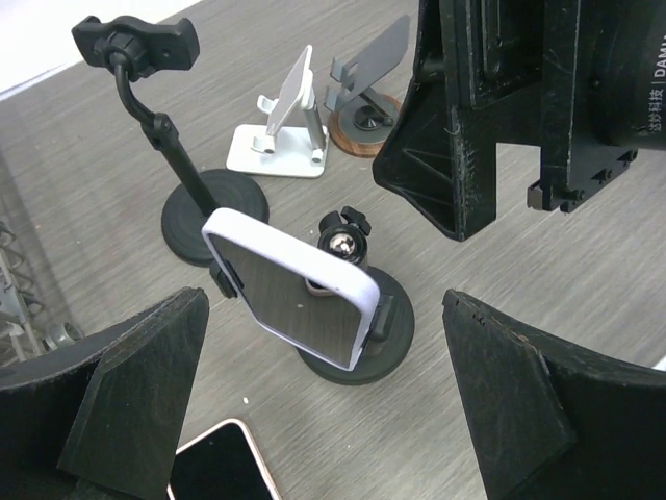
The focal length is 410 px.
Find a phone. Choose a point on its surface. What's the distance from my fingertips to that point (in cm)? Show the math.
Where the fingertips would meet: at (324, 302), depth ≈ 14.9 cm
Phone: at (266, 265), depth ≈ 15.7 cm
Ahead = object depth − fingertip depth = 15.7 − 14.9 = 0.8 cm
Right of the fingertips ≈ -2.2 cm
Down from the fingertips ≈ -1.3 cm
Straight-line distance = √(ahead² + right² + down²) = √(0.8² + (-2.2)² + (-1.3)²) = 2.7 cm
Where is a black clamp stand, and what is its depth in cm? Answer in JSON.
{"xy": [135, 49], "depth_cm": 25.2}
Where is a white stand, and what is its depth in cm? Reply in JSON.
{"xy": [272, 148], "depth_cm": 40.8}
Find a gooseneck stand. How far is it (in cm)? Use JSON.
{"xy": [346, 229], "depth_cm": 23.8}
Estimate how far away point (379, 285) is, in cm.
37.7
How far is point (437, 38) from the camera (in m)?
0.133
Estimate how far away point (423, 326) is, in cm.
37.5
